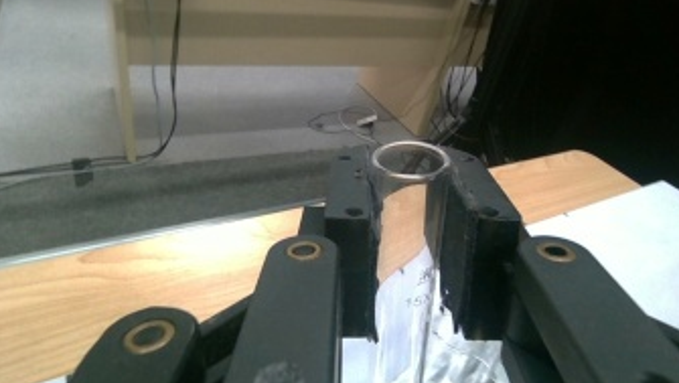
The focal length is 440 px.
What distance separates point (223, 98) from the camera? Somewhere near 1.94 meters.
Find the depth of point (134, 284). About 0.29 meters.
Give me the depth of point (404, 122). Estimated at 1.98 meters.
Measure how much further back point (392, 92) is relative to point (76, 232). Around 0.84 meters deeper.
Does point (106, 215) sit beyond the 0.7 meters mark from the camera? Yes.
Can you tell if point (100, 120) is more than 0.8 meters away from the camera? Yes.
